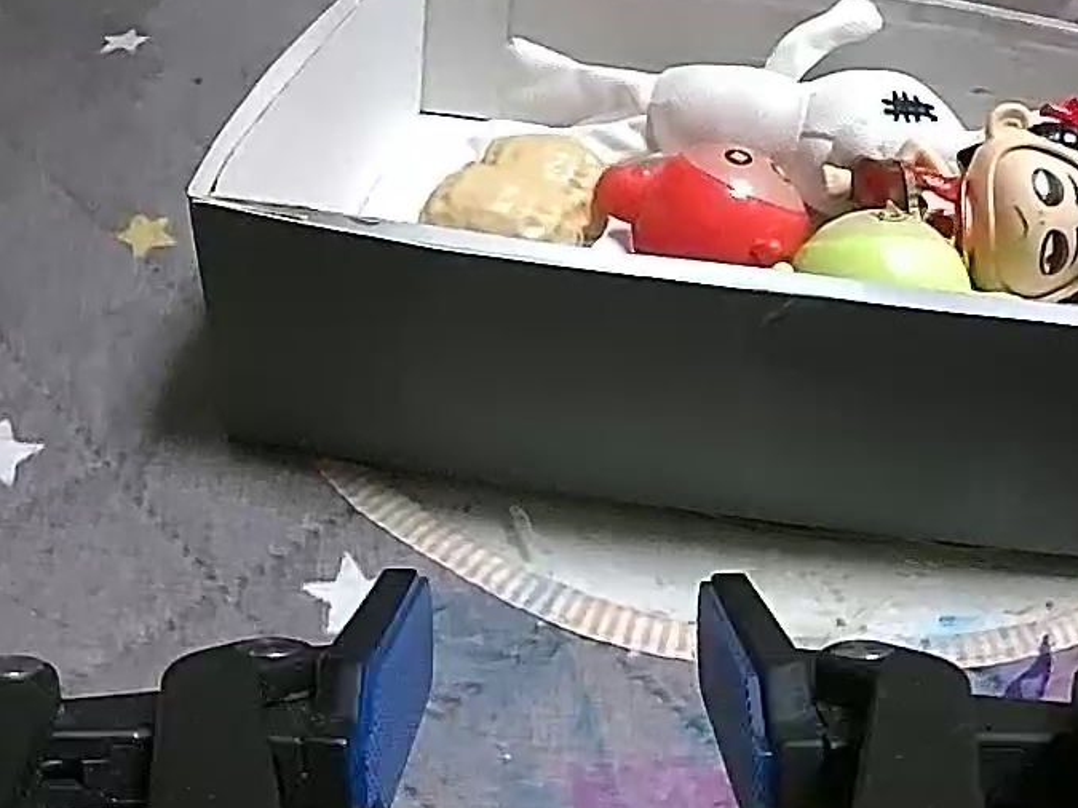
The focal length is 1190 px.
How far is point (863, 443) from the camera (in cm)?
25.6
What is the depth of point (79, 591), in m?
0.248
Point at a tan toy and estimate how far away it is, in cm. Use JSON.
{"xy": [529, 189], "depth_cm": 31.8}
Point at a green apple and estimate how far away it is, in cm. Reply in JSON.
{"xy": [875, 246], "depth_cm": 28.7}
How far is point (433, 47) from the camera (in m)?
0.419
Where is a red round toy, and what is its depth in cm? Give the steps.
Pixel: (698, 203)
Endpoints: (594, 190), (807, 213)
Size in the image = sqrt((807 - 594)^2 + (213 - 190)^2) = 214 px
Real size: about 6.0 cm
Distance = focal length * real size / size in the image = 1190 * 6.0 / 214 = 33.4 cm
